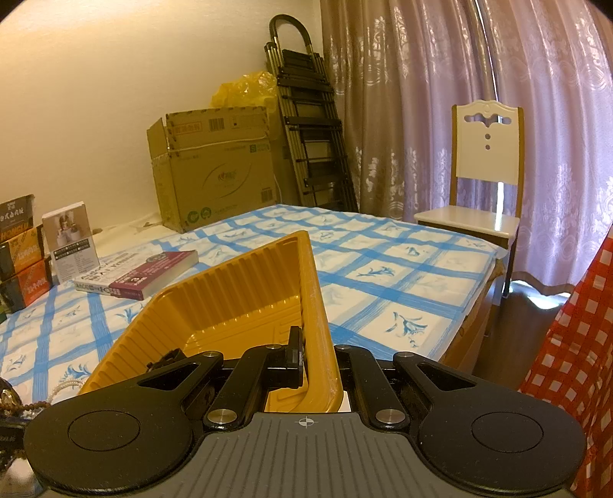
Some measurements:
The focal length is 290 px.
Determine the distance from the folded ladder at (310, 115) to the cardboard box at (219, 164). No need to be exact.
959 mm or so.
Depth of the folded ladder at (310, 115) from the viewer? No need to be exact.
Roughly 1583 mm.
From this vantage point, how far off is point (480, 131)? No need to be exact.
Looks like 1029 mm.
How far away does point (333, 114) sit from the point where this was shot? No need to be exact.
I'd say 1678 mm.
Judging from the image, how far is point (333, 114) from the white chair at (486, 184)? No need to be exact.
They're about 1050 mm apart.
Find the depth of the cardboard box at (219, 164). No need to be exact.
That's 881 mm.
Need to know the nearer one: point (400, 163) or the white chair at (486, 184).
Looks like the white chair at (486, 184).
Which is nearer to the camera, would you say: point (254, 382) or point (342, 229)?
Going with point (254, 382).
